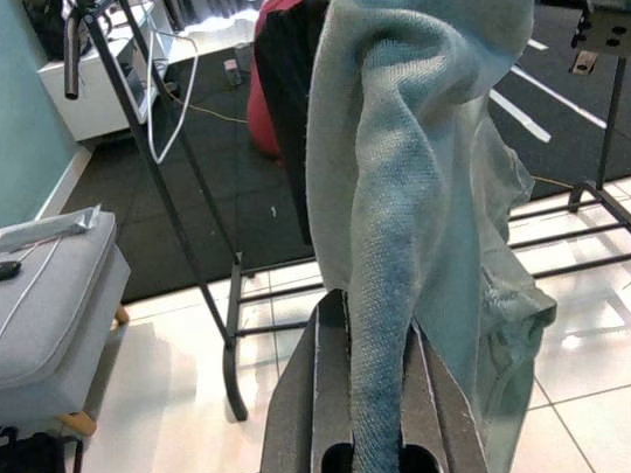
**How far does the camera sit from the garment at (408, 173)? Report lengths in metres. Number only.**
0.081

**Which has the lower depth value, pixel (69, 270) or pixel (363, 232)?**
pixel (363, 232)

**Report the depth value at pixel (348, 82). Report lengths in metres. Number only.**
0.106

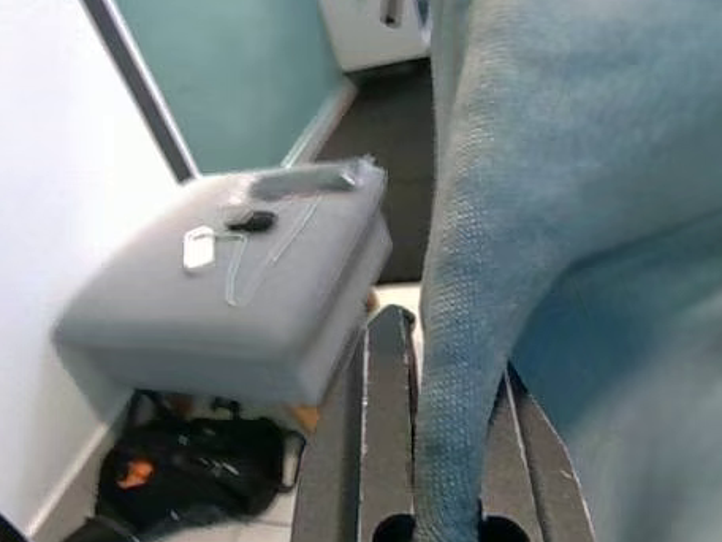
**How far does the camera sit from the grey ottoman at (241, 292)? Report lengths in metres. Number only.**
0.984

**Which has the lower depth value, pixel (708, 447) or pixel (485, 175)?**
pixel (485, 175)

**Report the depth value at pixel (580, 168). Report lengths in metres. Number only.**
0.088

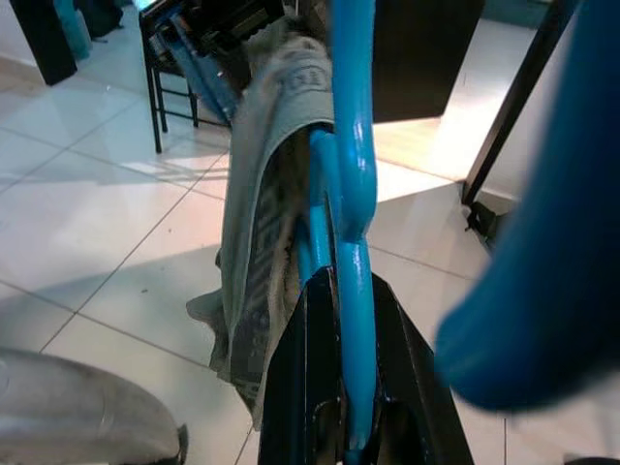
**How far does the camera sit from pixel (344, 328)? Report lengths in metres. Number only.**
0.068

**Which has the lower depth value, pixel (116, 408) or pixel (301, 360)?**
pixel (301, 360)

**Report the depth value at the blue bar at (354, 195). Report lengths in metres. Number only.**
0.064

